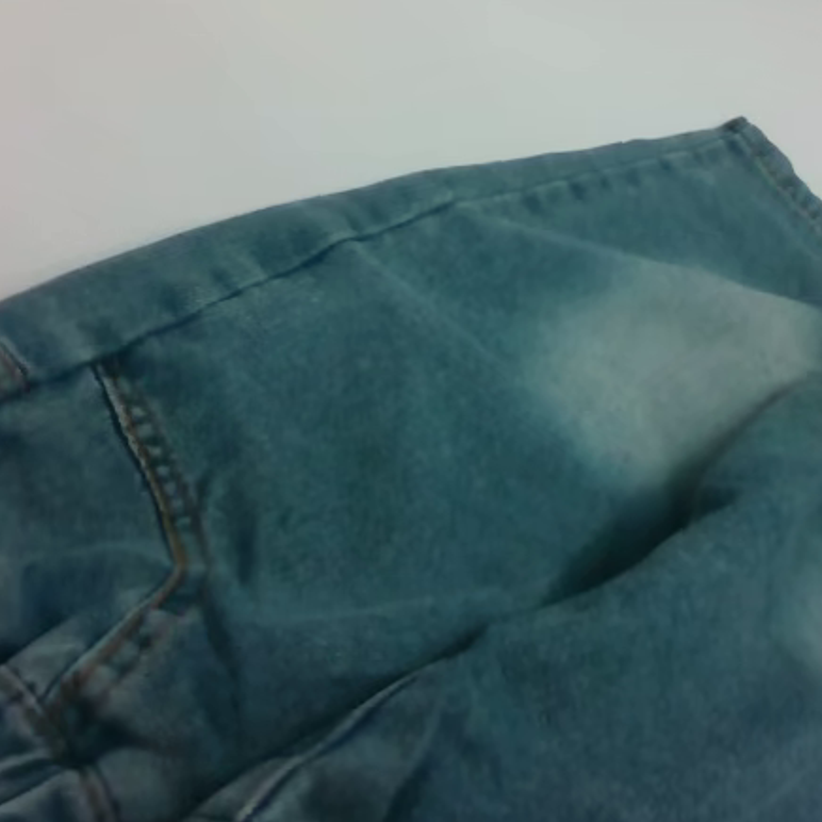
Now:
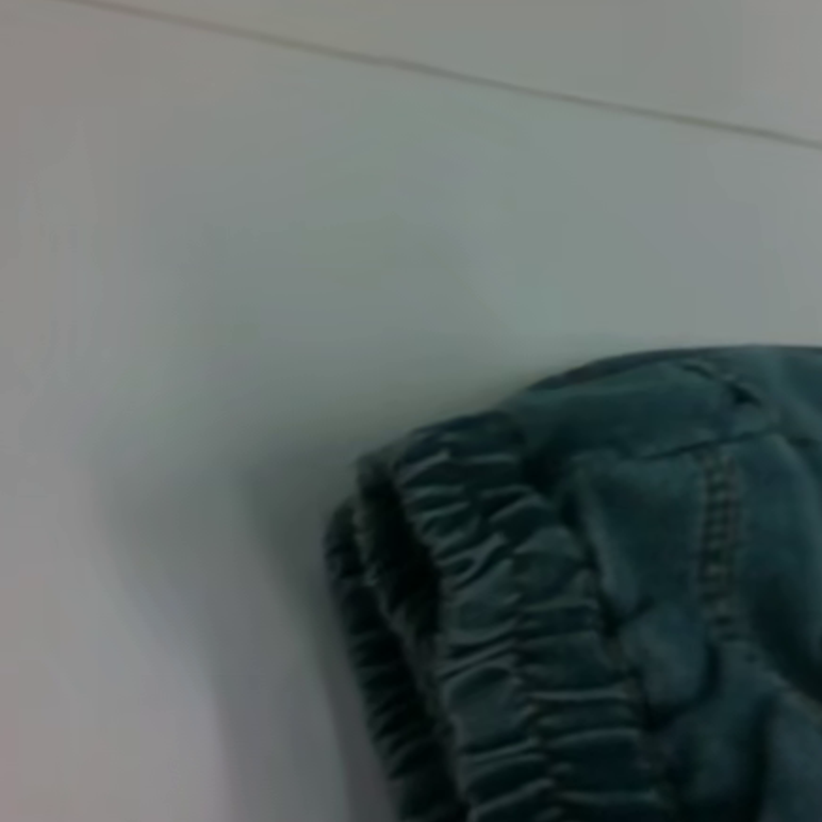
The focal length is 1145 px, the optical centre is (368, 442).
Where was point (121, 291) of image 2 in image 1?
out of view
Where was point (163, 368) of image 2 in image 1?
out of view
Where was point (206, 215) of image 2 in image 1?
out of view
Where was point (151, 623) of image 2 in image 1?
out of view
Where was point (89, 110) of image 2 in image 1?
out of view
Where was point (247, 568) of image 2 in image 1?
out of view
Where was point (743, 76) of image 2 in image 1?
out of view
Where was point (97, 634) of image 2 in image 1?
out of view
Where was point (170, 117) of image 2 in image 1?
out of view
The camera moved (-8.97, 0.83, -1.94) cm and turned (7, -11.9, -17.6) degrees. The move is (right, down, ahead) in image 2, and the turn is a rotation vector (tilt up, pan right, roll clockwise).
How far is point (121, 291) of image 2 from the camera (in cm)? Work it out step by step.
Same point in image 1: out of view, so can't triangulate
Estimated depth ≈ 29.1 cm
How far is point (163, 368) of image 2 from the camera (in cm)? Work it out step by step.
Same point in image 1: out of view, so can't triangulate
Estimated depth ≈ 28.4 cm
